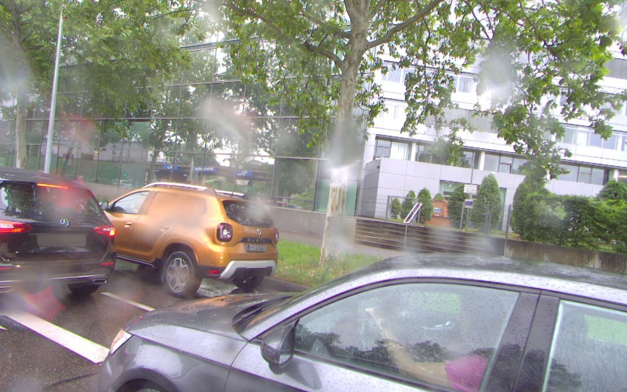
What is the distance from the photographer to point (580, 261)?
14.9 meters

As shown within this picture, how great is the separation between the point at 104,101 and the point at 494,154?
133 ft

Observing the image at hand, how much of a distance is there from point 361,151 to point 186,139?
73.0 feet

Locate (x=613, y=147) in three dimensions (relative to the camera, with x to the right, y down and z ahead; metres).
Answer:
(32.25, -4.94, 46.48)

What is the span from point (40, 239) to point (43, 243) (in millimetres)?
55

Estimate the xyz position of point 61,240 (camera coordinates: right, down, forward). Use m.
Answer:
(-2.86, 0.49, 4.80)

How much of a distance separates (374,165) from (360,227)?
20.8 m

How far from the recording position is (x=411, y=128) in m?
12.4

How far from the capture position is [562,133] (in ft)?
28.6

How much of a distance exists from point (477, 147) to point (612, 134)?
38068mm

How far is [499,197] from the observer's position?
20070mm

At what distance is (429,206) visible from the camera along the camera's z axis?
28996 mm

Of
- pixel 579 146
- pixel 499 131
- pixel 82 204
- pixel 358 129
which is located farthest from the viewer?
pixel 579 146

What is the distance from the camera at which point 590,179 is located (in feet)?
155

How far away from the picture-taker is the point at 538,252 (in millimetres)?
15629

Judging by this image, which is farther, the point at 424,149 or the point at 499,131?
the point at 424,149

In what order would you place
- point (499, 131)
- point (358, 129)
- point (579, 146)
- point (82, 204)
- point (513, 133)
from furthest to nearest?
1. point (579, 146)
2. point (358, 129)
3. point (499, 131)
4. point (513, 133)
5. point (82, 204)

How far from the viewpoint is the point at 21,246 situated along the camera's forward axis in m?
4.55

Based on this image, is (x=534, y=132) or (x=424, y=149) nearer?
(x=534, y=132)

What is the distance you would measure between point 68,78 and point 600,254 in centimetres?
2453

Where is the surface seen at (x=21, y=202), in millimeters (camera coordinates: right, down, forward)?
(-3320, 75, 4818)

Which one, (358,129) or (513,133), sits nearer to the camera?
(513,133)

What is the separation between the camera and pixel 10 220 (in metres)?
4.45
